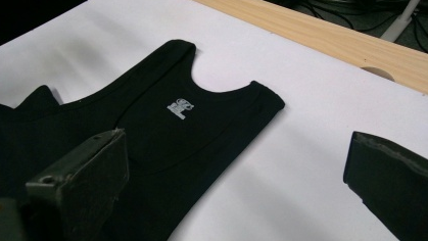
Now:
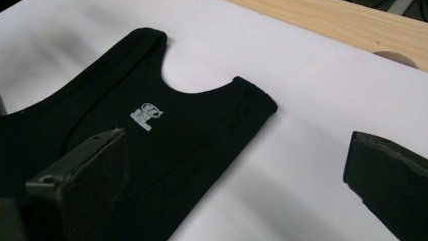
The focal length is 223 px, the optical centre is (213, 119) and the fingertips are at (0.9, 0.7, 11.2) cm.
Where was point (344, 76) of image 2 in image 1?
[337, 84]
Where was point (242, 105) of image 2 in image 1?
[257, 102]
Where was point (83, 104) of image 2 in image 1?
[128, 98]
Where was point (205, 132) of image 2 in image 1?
[228, 121]
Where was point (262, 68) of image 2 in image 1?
[273, 75]
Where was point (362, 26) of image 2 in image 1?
[353, 46]
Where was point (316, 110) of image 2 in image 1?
[314, 109]
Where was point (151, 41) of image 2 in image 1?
[183, 50]
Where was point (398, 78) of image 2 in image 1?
[378, 87]
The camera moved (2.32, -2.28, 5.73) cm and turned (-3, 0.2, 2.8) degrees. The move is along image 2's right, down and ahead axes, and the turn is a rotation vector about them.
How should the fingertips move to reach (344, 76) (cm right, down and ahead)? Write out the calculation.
Match in image 1: (337, 84)
Lens distortion: small
Corrected for the turn = (337, 84) rotated by (3, -0.2, -2.8) degrees = (335, 66)
Disparity in y = 66 - 76 = -10 px
Pixels from centre = 66 - 119 = -53 px
Depth = (focal length * move down - pixels from centre * move ahead) / disparity = (223 * (-2.28) - (-53) * 5.73) / (-10) = (-508.44 - (-303.69)) / (-10) = -204.75 / (-10) = 20.5 cm
Right of the camera ≈ 12.3 cm
Down from the camera ≈ -4.0 cm
From the fingertips = (right, down, depth) - fingertips = (12.3, -4.0, 20.5) - (0.9, 0.7, 11.2) = (11.4, -4.7, 9.3) cm
If I closed now, would that point be between the fingertips? no
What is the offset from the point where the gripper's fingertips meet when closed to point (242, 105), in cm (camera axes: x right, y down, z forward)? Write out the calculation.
Match in image 1: (257, 102)
Lens distortion: small
Corrected for the turn = (257, 102) rotated by (3, -0.2, -2.8) degrees = (255, 88)
Disparity in y = 88 - 105 = -17 px
Pixels from centre = 88 - 119 = -31 px
Depth = (focal length * move down - pixels from centre * move ahead) / disparity = (223 * (-2.28) - (-31) * 5.73) / (-17) = (-508.44 - (-177.63)) / (-17) = -330.81 / (-17) = 19.5 cm
Right of the camera = (x - centre x) * depth / focal length = (242 - 213) * 19.5 / 223 = 2.5 cm
Down from the camera = (y - centre y) * depth / focal length = (105 - 119) * 19.5 / 223 = -1.2 cm
From the fingertips = (right, down, depth) - fingertips = (2.5, -1.2, 19.5) - (0.9, 0.7, 11.2) = (1.6, -1.9, 8.3) cm
If I closed now, would that point be between the fingertips? no
